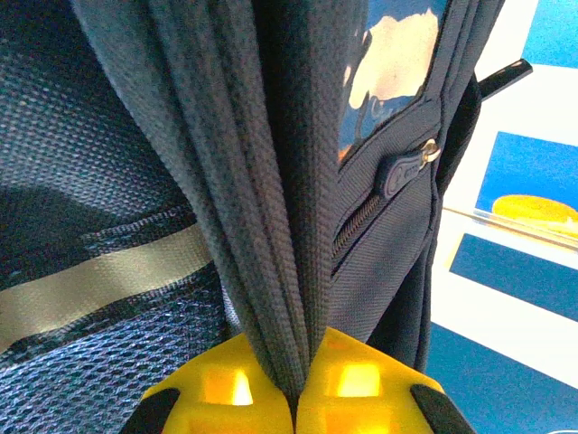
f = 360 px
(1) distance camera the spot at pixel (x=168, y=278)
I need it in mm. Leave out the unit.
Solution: 96
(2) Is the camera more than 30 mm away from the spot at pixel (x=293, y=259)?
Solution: Yes.
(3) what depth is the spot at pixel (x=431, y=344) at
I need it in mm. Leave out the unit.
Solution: 694
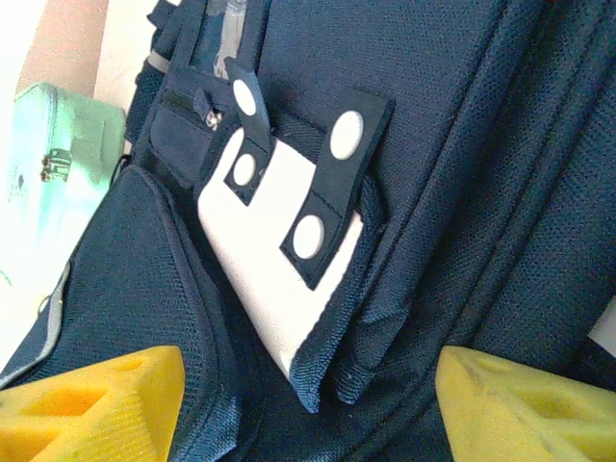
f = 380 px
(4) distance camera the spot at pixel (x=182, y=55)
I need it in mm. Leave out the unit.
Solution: 238
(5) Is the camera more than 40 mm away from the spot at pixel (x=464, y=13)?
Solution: Yes.
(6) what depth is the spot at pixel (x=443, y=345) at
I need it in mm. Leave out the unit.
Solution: 90
